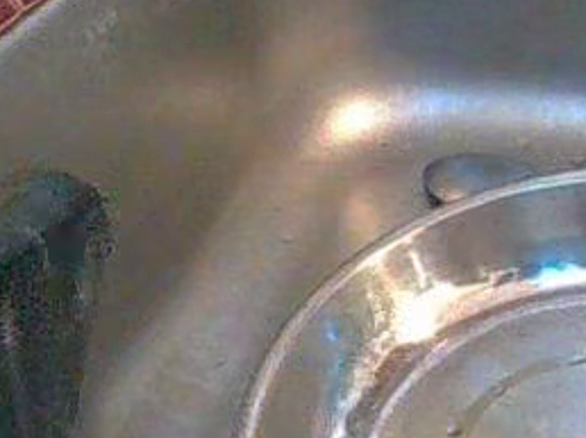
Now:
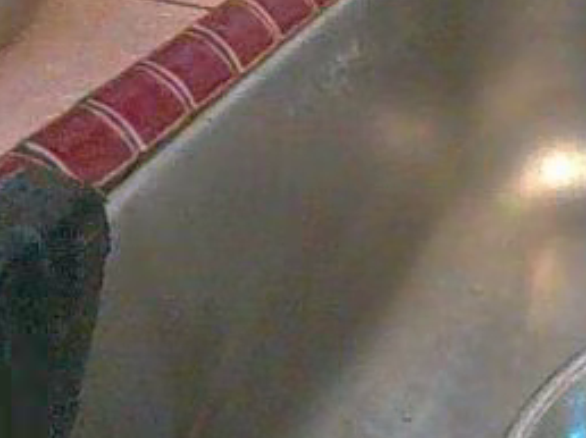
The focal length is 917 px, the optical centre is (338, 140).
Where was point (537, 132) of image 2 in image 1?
[331, 84]
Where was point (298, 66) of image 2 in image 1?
[48, 35]
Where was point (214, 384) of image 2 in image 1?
out of view
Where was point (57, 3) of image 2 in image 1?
out of view
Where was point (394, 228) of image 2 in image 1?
[187, 184]
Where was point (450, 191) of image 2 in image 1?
[248, 147]
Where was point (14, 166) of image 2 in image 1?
out of view
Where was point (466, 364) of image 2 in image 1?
[273, 304]
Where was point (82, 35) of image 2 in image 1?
out of view
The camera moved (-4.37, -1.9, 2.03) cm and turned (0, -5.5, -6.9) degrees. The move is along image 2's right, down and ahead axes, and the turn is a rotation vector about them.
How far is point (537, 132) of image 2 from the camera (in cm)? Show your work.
Match in image 1: (331, 84)
Lens distortion: small
With the camera's turn undone = (331, 84) rotated by (0, 5.5, 6.9) degrees = (426, 89)
Shift in x = 426 - 537 = -111 px
Pixels from centre = 426 - 338 = 88 px
Depth = (focal length * move right - pixels from centre * move ahead) / shift = (917 * (-4.37) - 88 * 2.03) / (-111) = (-4007.29 - 178.64) / (-111) = -4185.93 / (-111) = 37.7 cm
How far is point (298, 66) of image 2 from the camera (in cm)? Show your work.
Match in image 1: (48, 35)
Lens distortion: small
With the camera's turn undone = (48, 35) rotated by (0, 5.5, 6.9) degrees = (156, 10)
Shift in x = 156 - 298 = -142 px
Pixels from centre = 156 - 338 = -182 px
Depth = (focal length * move right - pixels from centre * move ahead) / shift = (917 * (-4.37) - (-182) * 2.03) / (-142) = (-4007.29 - (-369.46)) / (-142) = -3637.83 / (-142) = 25.6 cm
